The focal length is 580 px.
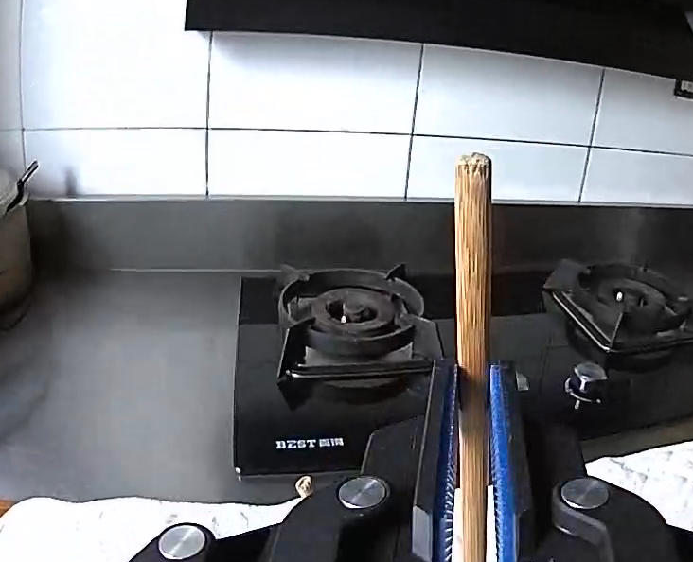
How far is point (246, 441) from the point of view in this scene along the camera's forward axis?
599mm

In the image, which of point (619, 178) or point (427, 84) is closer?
point (427, 84)

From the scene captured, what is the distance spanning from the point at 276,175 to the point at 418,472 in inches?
34.30

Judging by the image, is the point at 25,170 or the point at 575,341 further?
the point at 25,170

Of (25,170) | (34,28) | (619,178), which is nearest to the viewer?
(34,28)

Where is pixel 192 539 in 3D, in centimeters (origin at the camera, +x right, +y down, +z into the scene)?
(-2.4, 3.7, 7.6)

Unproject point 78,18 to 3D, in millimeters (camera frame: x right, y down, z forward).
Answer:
(-439, -385, 776)

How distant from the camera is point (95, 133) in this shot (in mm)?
862

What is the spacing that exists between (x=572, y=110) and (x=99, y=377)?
0.851 meters

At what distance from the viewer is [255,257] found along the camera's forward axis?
0.960 m

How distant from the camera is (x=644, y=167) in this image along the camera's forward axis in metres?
0.990

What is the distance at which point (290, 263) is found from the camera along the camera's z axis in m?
0.970

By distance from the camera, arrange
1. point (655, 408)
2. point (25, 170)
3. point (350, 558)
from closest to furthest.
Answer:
point (350, 558), point (655, 408), point (25, 170)

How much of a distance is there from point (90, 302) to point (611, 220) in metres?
0.915

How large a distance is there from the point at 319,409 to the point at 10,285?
0.508 meters

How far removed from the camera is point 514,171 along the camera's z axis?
97.0 cm

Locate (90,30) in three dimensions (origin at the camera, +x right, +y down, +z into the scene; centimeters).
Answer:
(-41.8, -36.7, 78.8)

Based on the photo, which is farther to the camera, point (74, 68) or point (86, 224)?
point (86, 224)

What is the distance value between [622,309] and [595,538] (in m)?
0.785

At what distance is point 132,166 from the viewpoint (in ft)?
2.934

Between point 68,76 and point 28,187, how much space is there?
200mm

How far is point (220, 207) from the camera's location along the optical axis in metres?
0.917

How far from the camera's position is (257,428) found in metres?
0.618
